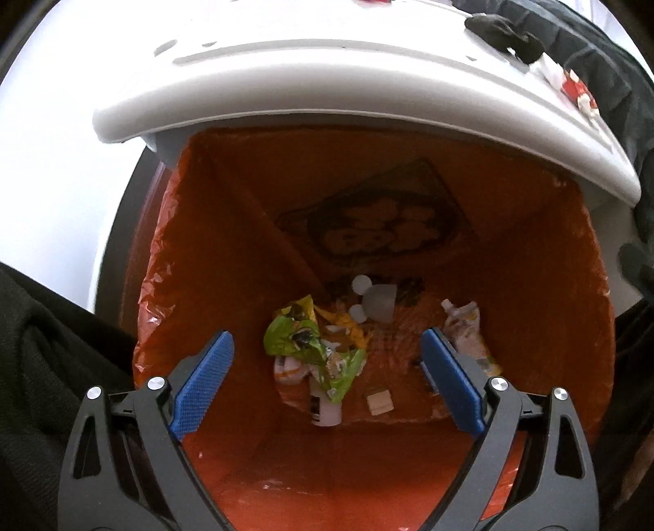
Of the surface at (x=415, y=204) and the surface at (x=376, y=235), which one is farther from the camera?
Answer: the surface at (x=376, y=235)
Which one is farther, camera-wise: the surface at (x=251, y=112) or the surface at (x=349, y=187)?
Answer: the surface at (x=349, y=187)
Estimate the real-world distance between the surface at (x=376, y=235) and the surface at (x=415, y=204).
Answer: 0.065 m
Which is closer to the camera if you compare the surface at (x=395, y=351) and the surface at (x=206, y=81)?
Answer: the surface at (x=206, y=81)
